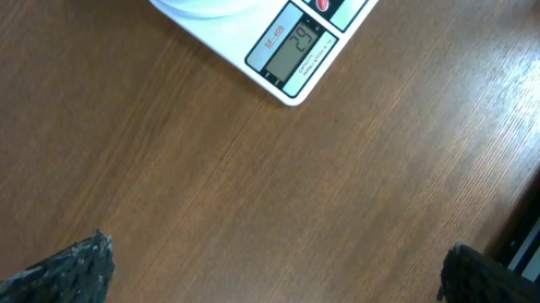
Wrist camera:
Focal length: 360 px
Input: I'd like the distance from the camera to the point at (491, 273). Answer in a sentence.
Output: In this image, the depth of the point at (491, 273) is roughly 3.1 inches.
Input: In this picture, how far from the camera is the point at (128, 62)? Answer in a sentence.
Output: From the look of it, the point at (128, 62) is 13.0 inches from the camera.
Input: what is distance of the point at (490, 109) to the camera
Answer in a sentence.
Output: The camera is separated from the point at (490, 109) by 12.5 inches.
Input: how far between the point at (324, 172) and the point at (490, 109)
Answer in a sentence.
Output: Taking depth into account, the point at (324, 172) and the point at (490, 109) are 6.5 inches apart.
